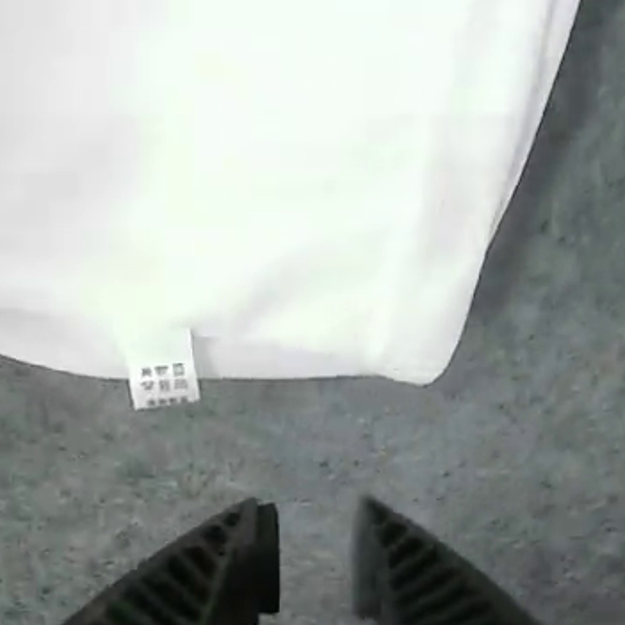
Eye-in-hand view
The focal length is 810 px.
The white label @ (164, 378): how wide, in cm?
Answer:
1.5cm
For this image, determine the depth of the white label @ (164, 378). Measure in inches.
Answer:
7.8in
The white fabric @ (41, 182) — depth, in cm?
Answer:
17.8cm
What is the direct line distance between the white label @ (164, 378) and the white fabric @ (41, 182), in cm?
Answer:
5.2cm
